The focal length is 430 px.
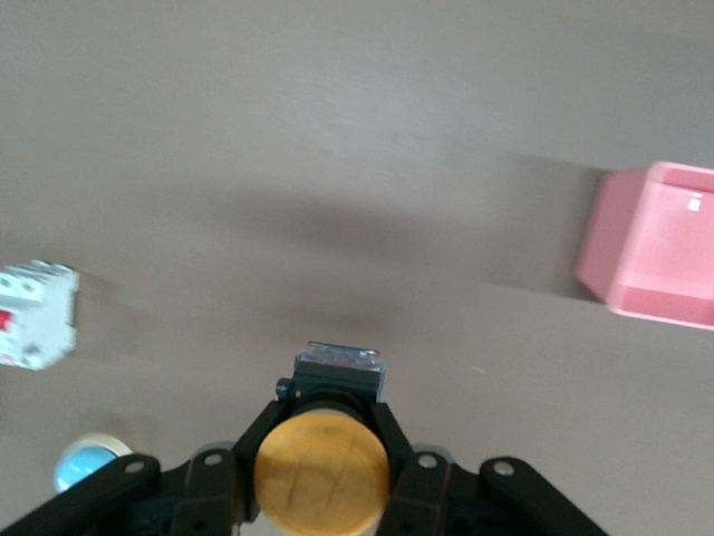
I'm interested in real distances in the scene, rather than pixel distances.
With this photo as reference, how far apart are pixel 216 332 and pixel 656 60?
0.423 metres

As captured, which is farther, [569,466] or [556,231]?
[569,466]

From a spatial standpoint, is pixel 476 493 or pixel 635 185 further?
pixel 635 185

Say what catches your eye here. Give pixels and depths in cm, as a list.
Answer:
- orange-yellow cap (321, 469): 11.7 cm

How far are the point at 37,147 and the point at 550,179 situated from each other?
41.8cm

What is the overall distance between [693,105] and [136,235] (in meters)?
0.466

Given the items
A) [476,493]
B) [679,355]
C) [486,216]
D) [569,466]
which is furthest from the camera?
[569,466]

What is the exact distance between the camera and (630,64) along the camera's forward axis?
33.4cm

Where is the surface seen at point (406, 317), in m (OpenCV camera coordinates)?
(0.041, 0.042, 0.382)

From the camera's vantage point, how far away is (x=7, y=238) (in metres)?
0.362

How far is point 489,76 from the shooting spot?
0.335 metres

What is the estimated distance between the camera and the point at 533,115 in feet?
1.124

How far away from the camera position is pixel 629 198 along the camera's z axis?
31.4 cm

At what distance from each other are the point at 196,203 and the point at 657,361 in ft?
1.424

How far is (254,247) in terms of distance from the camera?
14.39 inches

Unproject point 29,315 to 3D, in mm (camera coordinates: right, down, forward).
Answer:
(-249, 34, 322)

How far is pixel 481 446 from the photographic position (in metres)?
0.413

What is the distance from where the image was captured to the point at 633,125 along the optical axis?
1.131ft
